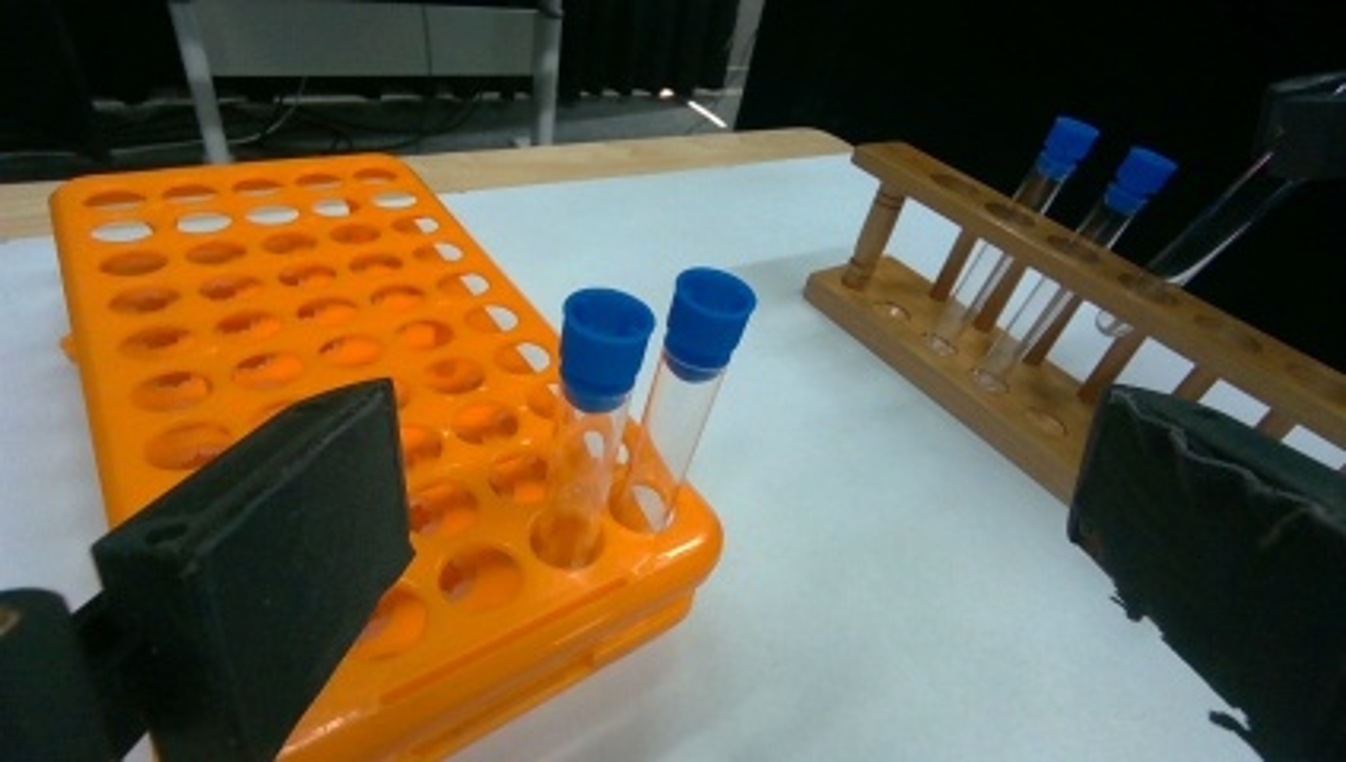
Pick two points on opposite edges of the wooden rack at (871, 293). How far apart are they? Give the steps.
True size ≈ 9.1 cm
Edges: (1014, 460), (1121, 258)
Apparent size = sqrt((1121 - 1014)^2 + (460 - 258)^2) = 229 px
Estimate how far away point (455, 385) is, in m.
0.209
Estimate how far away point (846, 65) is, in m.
1.315
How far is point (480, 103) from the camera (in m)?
2.130
